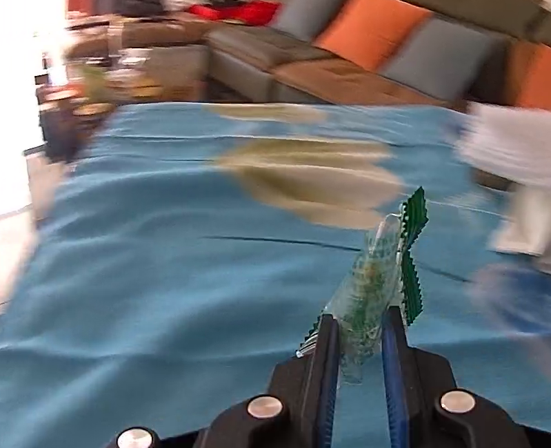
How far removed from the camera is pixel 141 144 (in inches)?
14.99

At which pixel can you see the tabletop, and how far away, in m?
(160, 252), 0.254 m

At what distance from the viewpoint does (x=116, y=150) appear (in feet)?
1.242

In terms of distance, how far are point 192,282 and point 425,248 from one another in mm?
155

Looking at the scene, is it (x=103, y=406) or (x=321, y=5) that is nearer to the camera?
(x=103, y=406)

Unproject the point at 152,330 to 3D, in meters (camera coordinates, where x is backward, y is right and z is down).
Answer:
(-0.202, -0.063, 0.053)

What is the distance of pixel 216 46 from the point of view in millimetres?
2134

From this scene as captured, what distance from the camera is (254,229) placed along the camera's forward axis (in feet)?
0.907

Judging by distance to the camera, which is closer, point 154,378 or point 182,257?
point 154,378

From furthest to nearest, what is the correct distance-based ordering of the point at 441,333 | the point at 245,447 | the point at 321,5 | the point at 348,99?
the point at 321,5 > the point at 348,99 > the point at 441,333 > the point at 245,447

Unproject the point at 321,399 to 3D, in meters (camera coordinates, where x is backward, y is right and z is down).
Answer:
(-0.080, 0.008, 0.036)

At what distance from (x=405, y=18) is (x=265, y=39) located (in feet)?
2.416

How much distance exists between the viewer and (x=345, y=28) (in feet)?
6.192

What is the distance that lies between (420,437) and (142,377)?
0.476 feet

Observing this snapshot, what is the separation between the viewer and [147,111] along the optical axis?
1.485 feet

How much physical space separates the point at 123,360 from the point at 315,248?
0.450 feet

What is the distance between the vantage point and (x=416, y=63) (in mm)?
1596

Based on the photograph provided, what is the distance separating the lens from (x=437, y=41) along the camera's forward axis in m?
1.539
